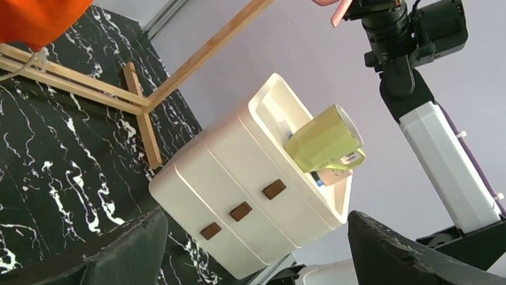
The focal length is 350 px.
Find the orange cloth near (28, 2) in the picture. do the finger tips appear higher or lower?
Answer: lower
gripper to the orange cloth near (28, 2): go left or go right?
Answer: left
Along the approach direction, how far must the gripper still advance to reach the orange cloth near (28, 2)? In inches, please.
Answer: approximately 8.6 in
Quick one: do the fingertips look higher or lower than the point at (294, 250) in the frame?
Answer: higher
